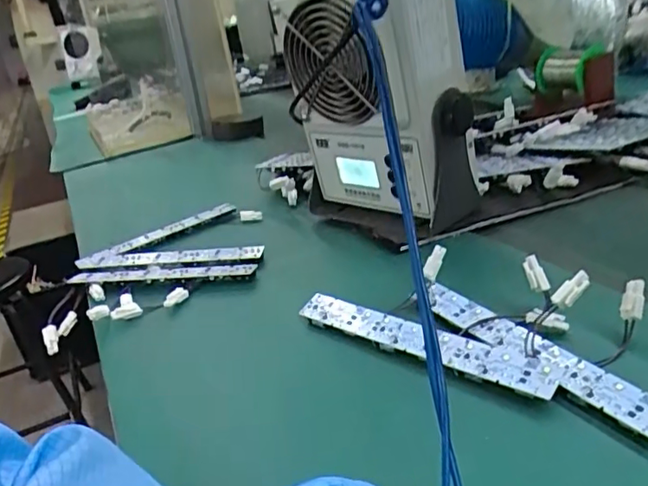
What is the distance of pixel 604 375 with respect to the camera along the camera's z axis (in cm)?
33.4

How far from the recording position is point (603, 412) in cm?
31.4

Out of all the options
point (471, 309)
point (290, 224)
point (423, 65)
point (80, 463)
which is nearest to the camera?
point (80, 463)

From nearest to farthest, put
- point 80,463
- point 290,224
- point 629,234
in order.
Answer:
point 80,463, point 629,234, point 290,224

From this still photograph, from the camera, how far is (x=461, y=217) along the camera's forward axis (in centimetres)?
57.3

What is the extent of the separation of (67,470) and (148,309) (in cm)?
27.4

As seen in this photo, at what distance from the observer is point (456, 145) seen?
0.53 m

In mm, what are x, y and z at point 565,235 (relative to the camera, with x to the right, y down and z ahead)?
(245, -7, 594)

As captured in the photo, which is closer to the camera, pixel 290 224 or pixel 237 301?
pixel 237 301

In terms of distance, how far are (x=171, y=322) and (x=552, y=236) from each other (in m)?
0.39

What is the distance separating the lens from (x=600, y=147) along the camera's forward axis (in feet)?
2.26

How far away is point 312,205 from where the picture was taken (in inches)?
26.20

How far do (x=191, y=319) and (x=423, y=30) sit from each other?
0.32 meters

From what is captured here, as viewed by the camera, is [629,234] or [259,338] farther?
[629,234]

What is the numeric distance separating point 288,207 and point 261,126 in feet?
1.81

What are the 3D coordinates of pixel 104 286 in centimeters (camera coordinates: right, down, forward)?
(-21.8, 4.3, 55.3)

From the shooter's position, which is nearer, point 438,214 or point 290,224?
point 438,214

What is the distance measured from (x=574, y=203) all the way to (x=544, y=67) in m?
0.43

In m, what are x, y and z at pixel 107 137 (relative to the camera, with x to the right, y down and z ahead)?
(-0.585, -0.284, 1.508)

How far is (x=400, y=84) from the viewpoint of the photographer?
1.560 feet

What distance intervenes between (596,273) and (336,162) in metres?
0.28

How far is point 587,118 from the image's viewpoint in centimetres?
76.2

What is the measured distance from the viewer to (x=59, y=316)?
562 mm
